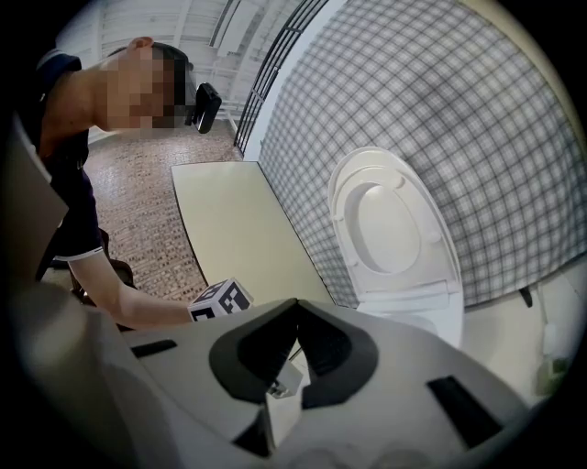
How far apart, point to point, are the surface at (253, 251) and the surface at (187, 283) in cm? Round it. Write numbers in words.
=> One hundred eighty-two centimetres
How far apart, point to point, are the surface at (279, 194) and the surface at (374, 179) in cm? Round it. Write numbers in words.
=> One hundred four centimetres
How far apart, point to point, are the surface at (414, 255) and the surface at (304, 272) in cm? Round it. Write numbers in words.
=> Ninety-five centimetres
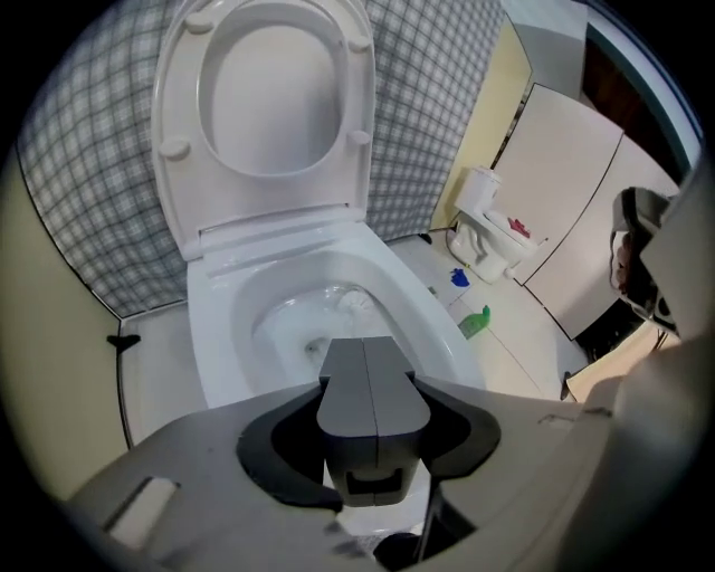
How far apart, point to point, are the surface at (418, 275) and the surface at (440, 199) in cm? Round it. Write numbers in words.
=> Sixty-two centimetres
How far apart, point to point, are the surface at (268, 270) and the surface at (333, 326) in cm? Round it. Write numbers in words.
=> Nineteen centimetres
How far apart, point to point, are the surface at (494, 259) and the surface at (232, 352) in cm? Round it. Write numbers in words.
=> One hundred forty-two centimetres
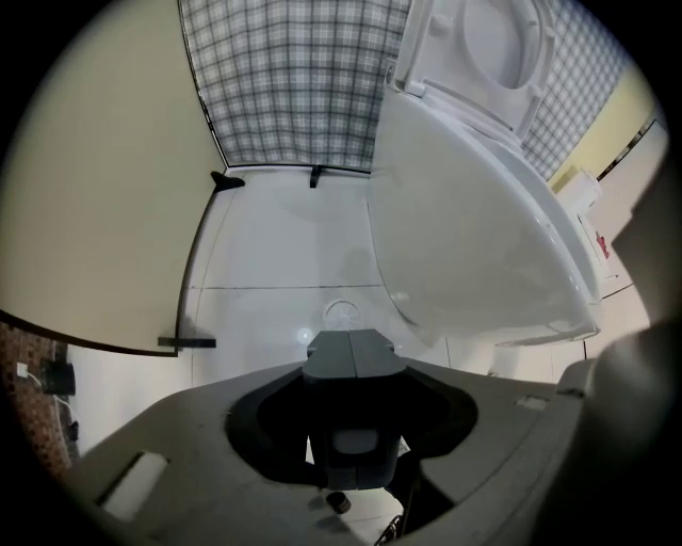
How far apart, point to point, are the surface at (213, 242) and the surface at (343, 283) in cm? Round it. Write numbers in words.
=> Fifty centimetres
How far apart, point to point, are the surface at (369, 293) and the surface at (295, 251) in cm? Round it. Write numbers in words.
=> Twenty-seven centimetres
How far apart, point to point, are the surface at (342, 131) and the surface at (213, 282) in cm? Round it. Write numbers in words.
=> Seventy-two centimetres
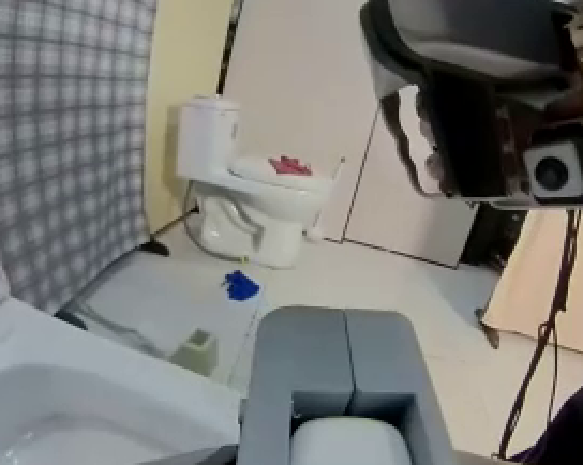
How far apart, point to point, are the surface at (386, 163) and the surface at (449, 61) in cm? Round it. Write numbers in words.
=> One hundred eighty-three centimetres
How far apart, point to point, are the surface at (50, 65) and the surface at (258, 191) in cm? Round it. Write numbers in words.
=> Eighty-two centimetres
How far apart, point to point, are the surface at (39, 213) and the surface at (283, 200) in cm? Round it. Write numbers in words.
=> Eighty-five centimetres
